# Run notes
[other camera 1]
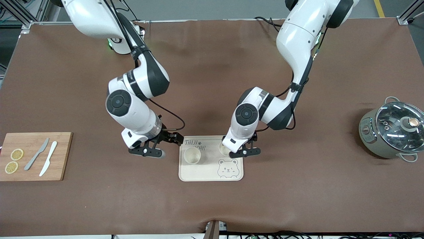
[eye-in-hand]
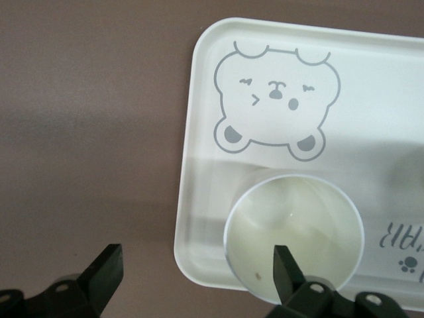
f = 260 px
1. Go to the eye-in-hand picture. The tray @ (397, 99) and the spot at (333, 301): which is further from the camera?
the tray @ (397, 99)
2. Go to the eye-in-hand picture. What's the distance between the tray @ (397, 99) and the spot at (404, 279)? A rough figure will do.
16 cm
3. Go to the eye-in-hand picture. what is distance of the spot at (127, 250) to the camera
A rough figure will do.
23 cm
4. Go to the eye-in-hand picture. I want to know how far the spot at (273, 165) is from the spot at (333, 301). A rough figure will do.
13 cm
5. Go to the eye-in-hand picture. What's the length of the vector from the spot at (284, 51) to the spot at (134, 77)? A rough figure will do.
12 cm
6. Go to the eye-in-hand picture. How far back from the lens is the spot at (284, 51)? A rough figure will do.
21 cm
